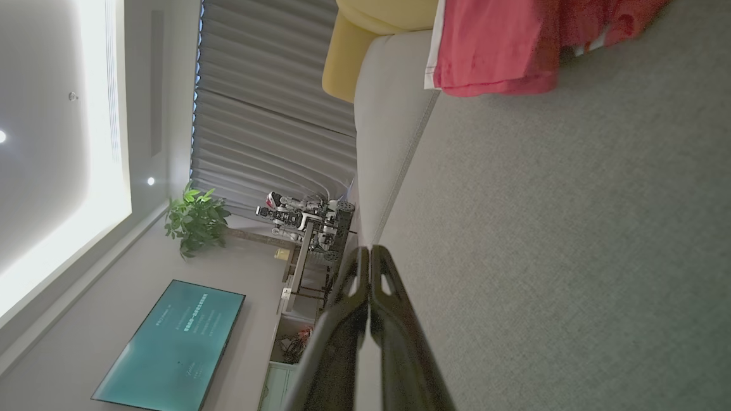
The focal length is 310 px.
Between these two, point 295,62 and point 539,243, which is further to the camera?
point 295,62

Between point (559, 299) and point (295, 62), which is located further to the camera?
point (295, 62)

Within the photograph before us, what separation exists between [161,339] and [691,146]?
325.2 cm

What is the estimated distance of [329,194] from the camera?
14.545 ft

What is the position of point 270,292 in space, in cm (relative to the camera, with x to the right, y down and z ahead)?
(-102.3, 94.5, 339.1)

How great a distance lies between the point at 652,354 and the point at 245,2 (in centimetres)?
429.3

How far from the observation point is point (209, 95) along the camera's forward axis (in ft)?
12.576

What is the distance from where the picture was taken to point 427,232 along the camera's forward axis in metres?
0.337

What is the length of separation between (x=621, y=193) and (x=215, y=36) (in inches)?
170.74

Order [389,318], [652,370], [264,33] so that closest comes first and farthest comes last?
[389,318], [652,370], [264,33]

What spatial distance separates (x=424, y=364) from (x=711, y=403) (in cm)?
13.4

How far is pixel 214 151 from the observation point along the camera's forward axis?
4142mm

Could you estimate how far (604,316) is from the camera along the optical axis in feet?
0.493

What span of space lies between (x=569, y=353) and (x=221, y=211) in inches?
164.11

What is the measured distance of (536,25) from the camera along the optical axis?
16.5 cm

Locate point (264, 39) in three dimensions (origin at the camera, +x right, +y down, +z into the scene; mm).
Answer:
(-1167, -1917, 3602)

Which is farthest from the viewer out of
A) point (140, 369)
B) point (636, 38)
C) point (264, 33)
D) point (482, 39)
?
point (264, 33)

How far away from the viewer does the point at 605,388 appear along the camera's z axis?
0.145 m

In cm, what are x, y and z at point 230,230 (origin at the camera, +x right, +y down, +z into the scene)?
(-166.6, 31.2, 389.8)

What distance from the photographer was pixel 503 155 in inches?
9.60

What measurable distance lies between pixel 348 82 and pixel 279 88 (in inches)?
54.22

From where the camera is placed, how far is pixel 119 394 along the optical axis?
7.050ft

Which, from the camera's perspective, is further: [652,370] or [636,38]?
[636,38]
